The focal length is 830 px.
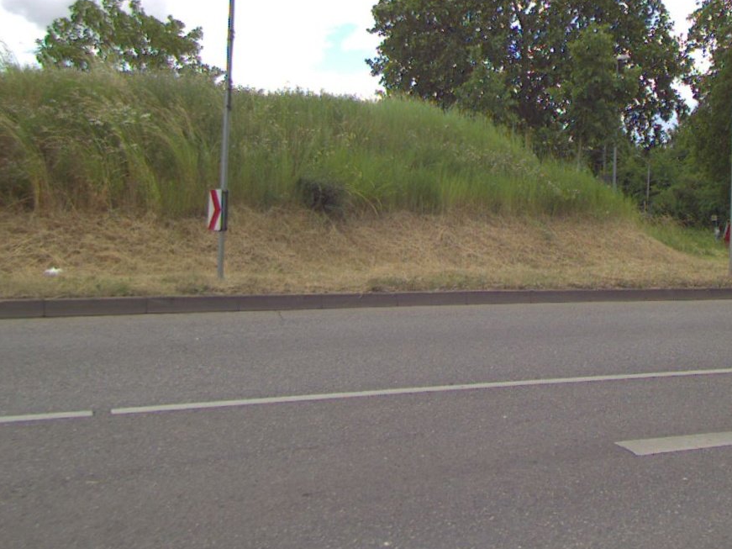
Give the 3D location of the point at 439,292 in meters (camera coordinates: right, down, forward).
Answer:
(0.95, 0.22, 10.65)

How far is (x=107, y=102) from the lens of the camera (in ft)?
42.6

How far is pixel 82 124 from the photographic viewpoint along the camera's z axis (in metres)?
13.1

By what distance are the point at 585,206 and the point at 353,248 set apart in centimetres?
615

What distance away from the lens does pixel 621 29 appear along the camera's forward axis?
37804mm

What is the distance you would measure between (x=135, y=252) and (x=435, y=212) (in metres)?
5.70

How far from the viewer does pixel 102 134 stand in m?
13.0

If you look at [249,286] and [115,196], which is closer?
[249,286]

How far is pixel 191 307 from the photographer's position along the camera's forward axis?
9.15m

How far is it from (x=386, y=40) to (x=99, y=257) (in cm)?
2636

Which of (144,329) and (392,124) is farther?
(392,124)

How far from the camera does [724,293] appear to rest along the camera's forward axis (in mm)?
12111

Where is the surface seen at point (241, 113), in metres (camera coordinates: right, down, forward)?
(-2.28, -2.86, 15.18)

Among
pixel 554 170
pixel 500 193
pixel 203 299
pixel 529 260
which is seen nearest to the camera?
pixel 203 299

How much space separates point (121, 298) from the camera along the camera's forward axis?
900 cm

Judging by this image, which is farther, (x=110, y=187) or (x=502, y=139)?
(x=502, y=139)

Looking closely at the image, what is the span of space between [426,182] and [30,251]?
7.01m

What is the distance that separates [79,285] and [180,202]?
400cm

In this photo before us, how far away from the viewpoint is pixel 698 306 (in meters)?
10.4

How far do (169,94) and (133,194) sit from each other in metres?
2.60

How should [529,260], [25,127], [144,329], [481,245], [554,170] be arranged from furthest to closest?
[554,170] → [481,245] → [529,260] → [25,127] → [144,329]

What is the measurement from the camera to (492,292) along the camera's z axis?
10.9 meters

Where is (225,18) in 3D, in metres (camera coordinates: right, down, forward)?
(-1.74, -3.06, 10.19)
